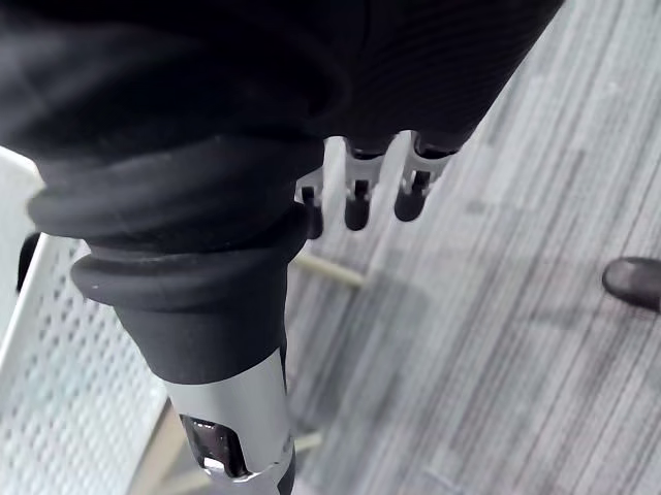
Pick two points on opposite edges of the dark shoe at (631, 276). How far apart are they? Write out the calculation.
Physical size ≈ 7.1 cm
Edge pixels: (631, 257), (631, 304)
Size in pixels = 304 − 257 = 47 px
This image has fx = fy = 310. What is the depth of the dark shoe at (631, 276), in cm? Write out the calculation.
Depth = focal length × physical size / size in pixels = 310 × 7.1 / 47 = 46.8 cm
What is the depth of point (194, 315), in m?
0.076
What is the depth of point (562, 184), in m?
0.527
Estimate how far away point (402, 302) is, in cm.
63.3
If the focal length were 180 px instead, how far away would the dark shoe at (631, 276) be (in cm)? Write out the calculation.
Depth = focal length × physical size / size in pixels = 180 × 7.1 / 47 = 27.2 cm
